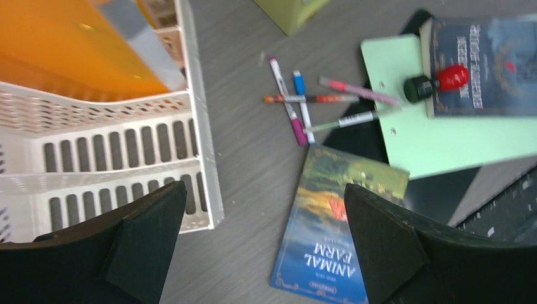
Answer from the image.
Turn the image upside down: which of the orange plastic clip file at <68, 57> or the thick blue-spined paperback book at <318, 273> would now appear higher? The thick blue-spined paperback book
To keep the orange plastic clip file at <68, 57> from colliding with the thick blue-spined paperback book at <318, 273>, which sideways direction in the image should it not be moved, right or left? Right
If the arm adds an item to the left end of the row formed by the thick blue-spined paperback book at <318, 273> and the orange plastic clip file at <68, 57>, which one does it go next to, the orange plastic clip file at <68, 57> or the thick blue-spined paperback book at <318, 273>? The orange plastic clip file
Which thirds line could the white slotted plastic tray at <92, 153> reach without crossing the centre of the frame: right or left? Left
